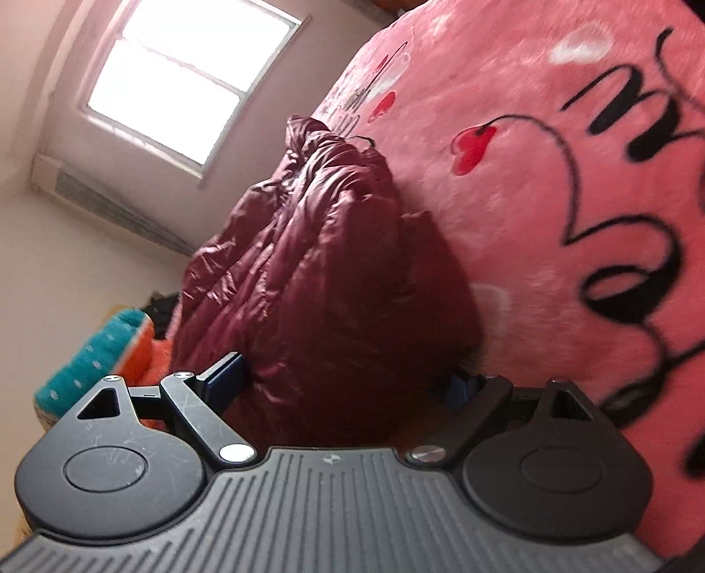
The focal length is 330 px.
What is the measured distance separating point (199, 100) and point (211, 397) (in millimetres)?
2391

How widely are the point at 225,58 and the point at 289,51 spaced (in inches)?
17.39

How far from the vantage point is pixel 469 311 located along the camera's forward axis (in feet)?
0.37

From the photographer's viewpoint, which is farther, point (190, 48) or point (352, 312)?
point (190, 48)

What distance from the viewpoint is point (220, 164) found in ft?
6.64

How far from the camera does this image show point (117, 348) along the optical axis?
914 millimetres

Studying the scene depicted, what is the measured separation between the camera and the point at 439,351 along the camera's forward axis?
4.42 inches

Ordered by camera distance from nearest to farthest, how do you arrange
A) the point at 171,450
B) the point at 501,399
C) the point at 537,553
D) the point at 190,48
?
the point at 537,553
the point at 171,450
the point at 501,399
the point at 190,48

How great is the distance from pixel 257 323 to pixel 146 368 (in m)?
1.15

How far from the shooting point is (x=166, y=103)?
174.4 centimetres

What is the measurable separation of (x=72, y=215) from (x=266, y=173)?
1651 mm

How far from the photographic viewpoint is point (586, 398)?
0.248ft

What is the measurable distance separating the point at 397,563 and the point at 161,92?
257.1 cm

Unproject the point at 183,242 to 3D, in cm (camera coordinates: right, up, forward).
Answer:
(-127.2, 42.1, 226.9)

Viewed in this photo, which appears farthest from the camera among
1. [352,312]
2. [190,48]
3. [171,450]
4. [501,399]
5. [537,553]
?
[190,48]

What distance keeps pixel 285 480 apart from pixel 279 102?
227.6cm

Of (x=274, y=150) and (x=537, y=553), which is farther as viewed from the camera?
(x=274, y=150)

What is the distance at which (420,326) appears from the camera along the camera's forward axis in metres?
0.11

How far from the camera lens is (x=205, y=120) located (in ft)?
6.16

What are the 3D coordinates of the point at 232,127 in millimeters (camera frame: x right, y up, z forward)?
(-790, 1139, 1902)

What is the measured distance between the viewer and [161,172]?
196.2cm

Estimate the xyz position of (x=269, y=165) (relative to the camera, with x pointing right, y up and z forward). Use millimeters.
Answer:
(-556, 892, 2072)

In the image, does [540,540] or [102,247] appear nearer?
[540,540]
